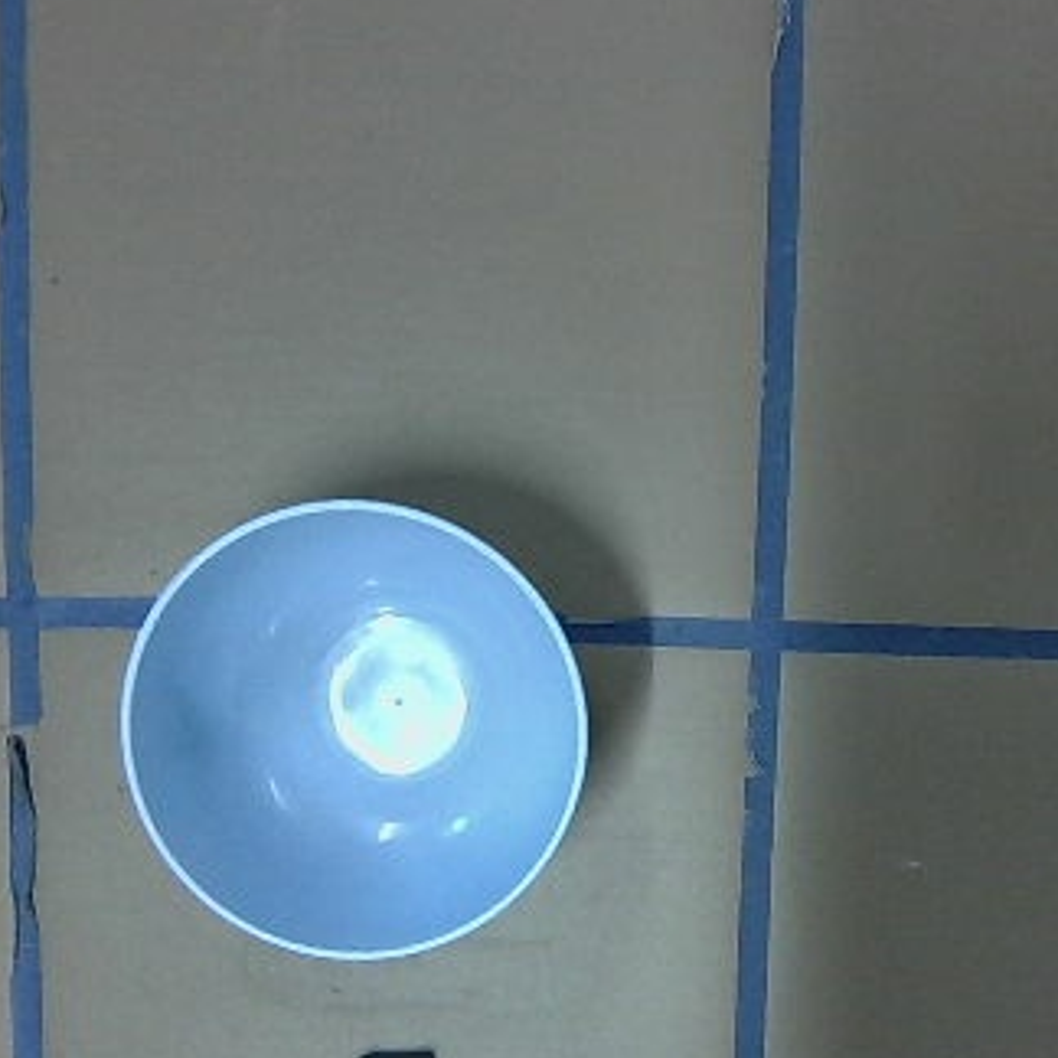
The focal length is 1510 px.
Input: Teleop here, how wide is the blue bowl so I can set the jaws? Reply in plain English.
Output: Just about 135 millimetres.
